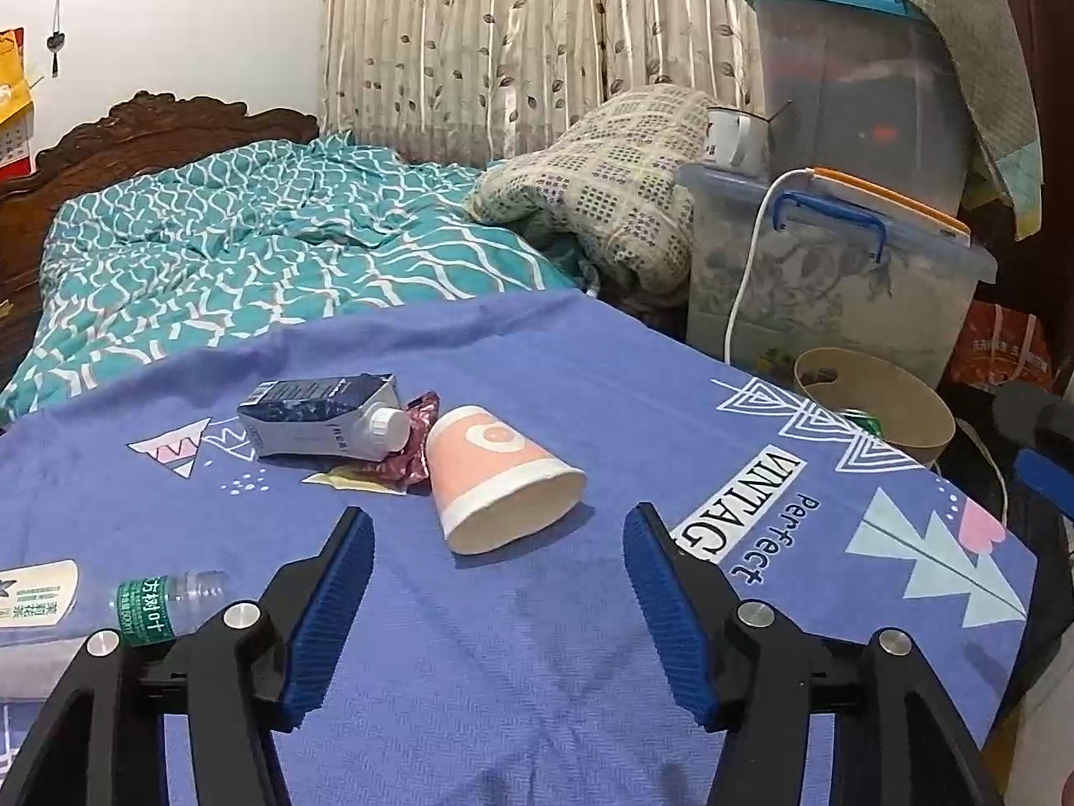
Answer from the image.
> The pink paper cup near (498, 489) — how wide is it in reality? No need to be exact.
About 9 cm.
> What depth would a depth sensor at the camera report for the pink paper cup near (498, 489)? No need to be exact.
The camera is 27 cm from the pink paper cup near (498, 489).
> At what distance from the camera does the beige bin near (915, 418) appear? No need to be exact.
Depth: 47 cm.
